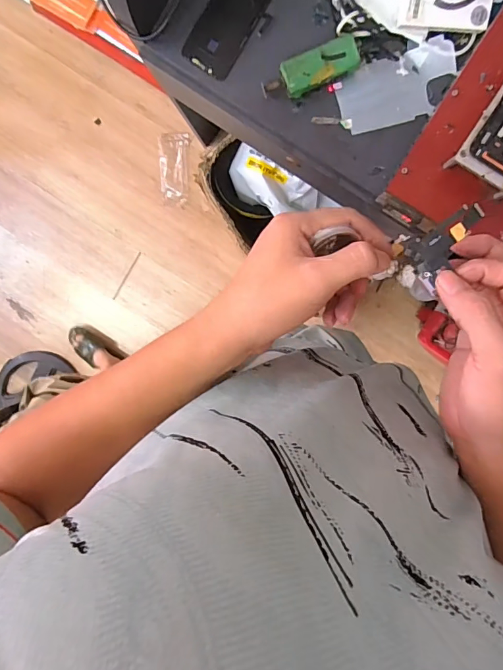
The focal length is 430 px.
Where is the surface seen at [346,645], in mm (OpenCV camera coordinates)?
(36, 116, 161)

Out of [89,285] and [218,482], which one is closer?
[218,482]

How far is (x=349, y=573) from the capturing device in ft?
0.617

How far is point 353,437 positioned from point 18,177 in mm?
1542

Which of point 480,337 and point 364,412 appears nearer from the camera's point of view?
point 480,337

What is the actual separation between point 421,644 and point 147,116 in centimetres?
151.0

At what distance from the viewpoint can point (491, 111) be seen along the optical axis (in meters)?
0.453

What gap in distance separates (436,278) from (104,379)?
0.248 m

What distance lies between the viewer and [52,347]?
1.508 m

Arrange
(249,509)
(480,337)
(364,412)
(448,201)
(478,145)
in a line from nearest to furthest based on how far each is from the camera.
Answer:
(249,509) < (480,337) < (364,412) < (478,145) < (448,201)

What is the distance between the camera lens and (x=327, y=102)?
587 millimetres

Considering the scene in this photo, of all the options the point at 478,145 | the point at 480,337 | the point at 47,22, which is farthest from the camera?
the point at 47,22

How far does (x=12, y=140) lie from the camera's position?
140.8 cm

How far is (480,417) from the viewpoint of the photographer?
0.282 meters

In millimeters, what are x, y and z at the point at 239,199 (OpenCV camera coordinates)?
(-31, -363, 1154)

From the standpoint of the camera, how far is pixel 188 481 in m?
0.203

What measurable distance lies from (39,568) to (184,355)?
0.530 feet

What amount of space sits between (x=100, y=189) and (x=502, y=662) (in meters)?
1.492

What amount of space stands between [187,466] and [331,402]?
0.378 feet

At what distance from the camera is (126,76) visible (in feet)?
4.413

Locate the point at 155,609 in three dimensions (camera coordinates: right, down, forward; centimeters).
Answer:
(-3.4, 9.6, 15.1)

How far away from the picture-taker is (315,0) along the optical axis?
1.873 ft

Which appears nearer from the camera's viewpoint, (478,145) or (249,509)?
(249,509)
